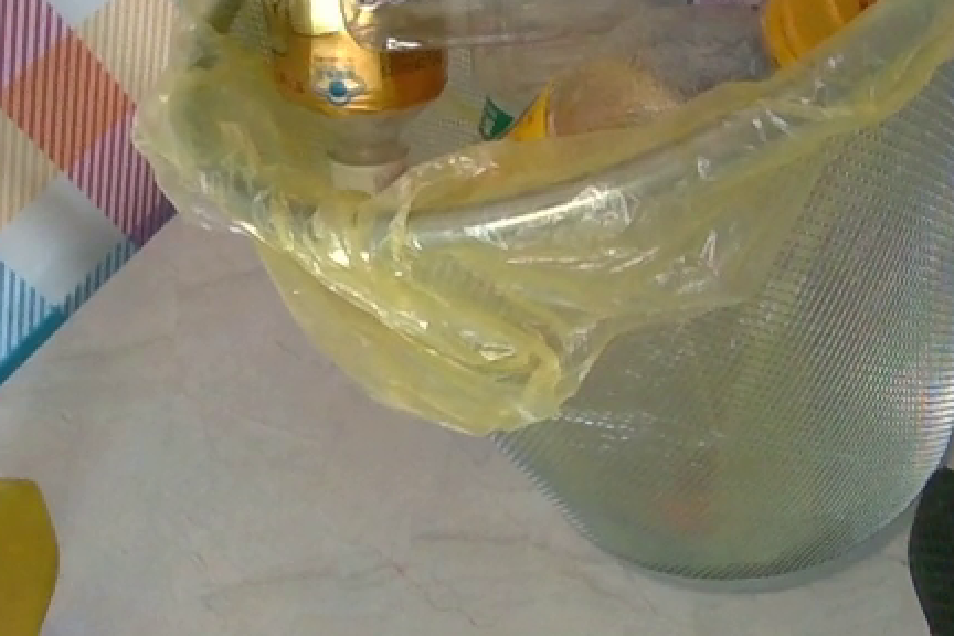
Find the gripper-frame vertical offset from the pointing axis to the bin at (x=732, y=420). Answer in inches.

down 4.3

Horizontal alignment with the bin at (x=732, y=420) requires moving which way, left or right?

right

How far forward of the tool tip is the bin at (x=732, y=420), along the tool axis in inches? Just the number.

5.6

